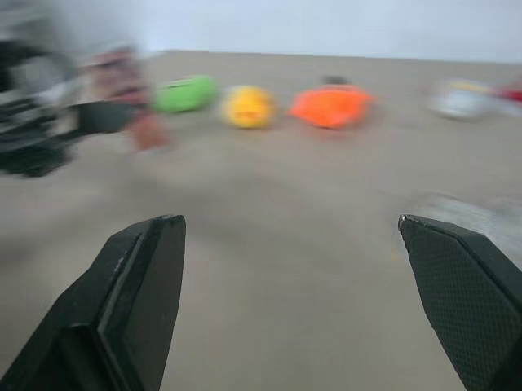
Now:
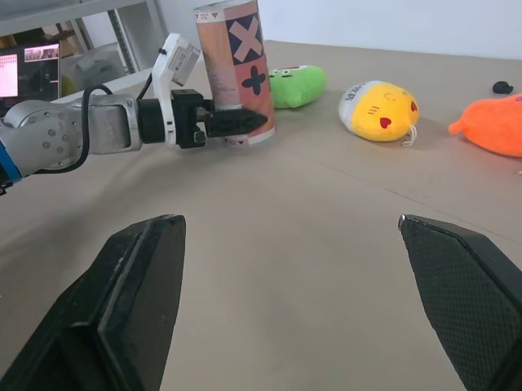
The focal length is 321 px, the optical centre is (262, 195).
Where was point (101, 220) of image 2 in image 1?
[38, 213]
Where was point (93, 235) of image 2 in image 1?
[34, 225]
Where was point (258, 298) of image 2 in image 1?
hidden
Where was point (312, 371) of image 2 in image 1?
[190, 259]
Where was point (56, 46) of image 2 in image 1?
out of view
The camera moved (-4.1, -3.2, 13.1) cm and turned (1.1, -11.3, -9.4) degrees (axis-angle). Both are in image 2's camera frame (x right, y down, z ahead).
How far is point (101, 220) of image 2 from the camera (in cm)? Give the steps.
Match in image 1: (38, 213)
Lens distortion: small
Corrected for the turn = (38, 213) rotated by (-1.1, 11.3, 9.4) degrees = (121, 189)
Shift in y = 189 - 220 = -31 px
Pixels from centre = 189 - 195 = -6 px
Depth = (focal length * move down - pixels from centre * move ahead) / shift = (321 * (-3.2) - (-6) * 13.1) / (-31) = (-1027.2 - (-78.6)) / (-31) = -948.6 / (-31) = 30.6 cm
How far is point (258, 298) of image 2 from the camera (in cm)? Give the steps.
Match in image 1: hidden, so can't triangulate
Estimated depth: about 20.0 cm
